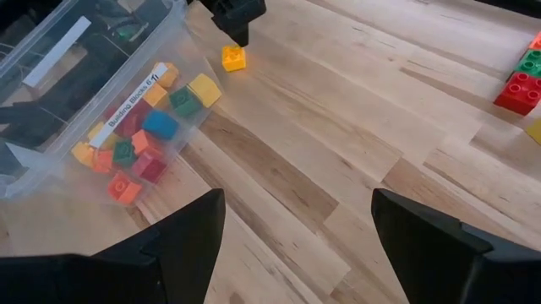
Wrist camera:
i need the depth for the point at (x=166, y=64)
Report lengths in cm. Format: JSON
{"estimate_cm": 30.7}
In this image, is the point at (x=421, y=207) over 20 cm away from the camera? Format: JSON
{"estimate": false}
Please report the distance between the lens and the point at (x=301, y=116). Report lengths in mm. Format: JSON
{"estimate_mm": 357}
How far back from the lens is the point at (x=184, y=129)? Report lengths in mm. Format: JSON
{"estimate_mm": 375}
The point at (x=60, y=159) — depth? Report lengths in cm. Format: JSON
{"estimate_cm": 26.0}
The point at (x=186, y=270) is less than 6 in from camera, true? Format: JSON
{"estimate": true}
